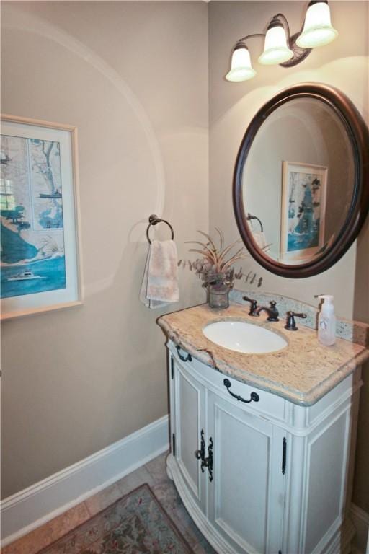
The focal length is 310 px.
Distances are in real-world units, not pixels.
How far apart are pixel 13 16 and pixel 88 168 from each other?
571 millimetres

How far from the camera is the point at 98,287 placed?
149 centimetres

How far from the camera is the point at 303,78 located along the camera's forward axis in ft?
4.25

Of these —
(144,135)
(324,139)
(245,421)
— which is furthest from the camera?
(144,135)

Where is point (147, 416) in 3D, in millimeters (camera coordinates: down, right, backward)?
(818, -218, -1795)

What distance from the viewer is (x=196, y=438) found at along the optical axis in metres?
1.32

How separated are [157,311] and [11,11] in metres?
1.41

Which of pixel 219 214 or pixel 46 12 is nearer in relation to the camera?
pixel 46 12

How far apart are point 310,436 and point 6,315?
119cm

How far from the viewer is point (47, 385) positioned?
1.40 meters

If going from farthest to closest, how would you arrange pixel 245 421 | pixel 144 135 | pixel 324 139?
pixel 144 135 → pixel 324 139 → pixel 245 421

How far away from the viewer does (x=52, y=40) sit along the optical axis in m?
1.23

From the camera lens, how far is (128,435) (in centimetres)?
172

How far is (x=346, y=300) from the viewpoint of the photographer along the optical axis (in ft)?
4.09

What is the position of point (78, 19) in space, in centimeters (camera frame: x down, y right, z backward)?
(-108, -44, -129)

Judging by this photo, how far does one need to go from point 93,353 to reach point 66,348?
5.5 inches

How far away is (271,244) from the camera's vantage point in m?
1.51

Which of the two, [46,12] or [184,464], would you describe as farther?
[184,464]

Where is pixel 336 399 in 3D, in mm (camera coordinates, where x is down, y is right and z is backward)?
(421, 523, -1055)

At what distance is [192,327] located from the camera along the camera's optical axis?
1.37 meters

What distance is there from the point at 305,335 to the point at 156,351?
0.85m

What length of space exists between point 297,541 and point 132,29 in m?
2.16

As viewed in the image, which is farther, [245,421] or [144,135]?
[144,135]
